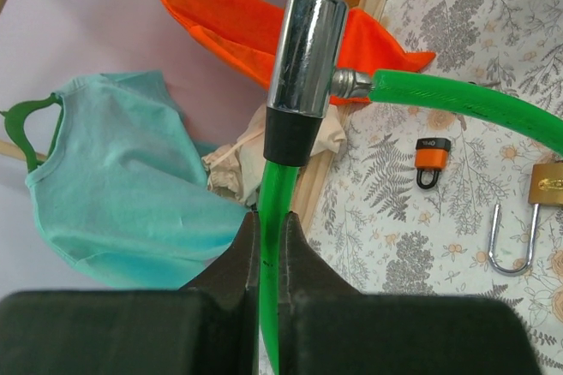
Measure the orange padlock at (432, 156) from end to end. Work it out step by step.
Real size ≈ 6.7 cm
Opposite edges: (432, 138), (432, 186)
Size in pixels = 186 − 138 = 48 px
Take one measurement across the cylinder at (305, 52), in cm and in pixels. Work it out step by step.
Real size ≈ 2.0 cm
Opposite edges: (278, 47), (336, 59)
Size in pixels = √((336 − 278)² + (59 − 47)²) = 59 px
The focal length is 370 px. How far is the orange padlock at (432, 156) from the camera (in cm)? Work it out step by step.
Distance = focal length × real size ÷ size in pixels = 370 × 6.7 ÷ 48 = 51.6 cm
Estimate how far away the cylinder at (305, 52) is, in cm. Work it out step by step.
Distance = focal length × real size ÷ size in pixels = 370 × 2.0 ÷ 59 = 12.5 cm
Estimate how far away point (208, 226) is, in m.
0.60
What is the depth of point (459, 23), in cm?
57.8
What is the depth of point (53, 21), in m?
0.70
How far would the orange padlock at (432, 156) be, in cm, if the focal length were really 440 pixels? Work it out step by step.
Distance = focal length × real size ÷ size in pixels = 440 × 6.7 ÷ 48 = 61.4 cm
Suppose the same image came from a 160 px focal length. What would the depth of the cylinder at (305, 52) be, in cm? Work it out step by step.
Distance = focal length × real size ÷ size in pixels = 160 × 2.0 ÷ 59 = 5.4 cm
